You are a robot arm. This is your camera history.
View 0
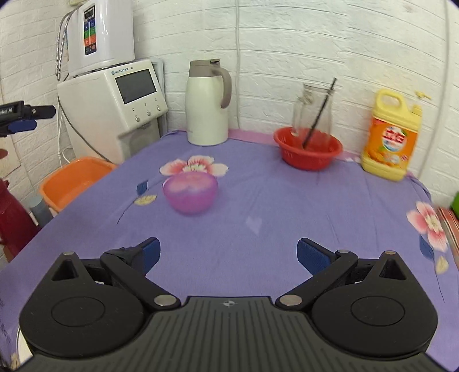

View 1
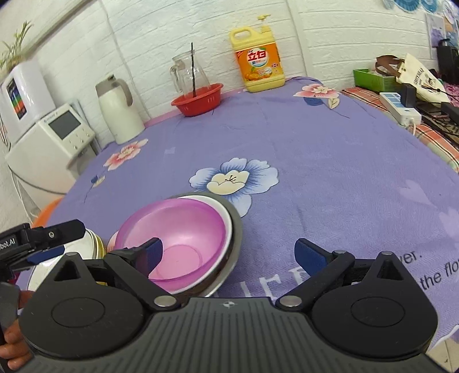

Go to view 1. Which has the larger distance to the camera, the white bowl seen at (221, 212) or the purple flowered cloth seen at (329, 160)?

The purple flowered cloth is the more distant one.

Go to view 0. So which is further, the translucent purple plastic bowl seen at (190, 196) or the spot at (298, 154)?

I'd go with the spot at (298, 154).

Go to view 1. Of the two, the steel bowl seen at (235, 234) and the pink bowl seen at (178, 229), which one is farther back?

The more distant is the pink bowl.

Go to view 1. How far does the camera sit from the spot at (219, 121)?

The camera is 54 cm from the spot at (219, 121).

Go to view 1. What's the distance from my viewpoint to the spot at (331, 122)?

I'd estimate 36 cm.

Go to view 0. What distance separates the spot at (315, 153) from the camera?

Estimated at 46 cm.

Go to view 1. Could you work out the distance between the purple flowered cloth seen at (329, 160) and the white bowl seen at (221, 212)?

roughly 18 cm

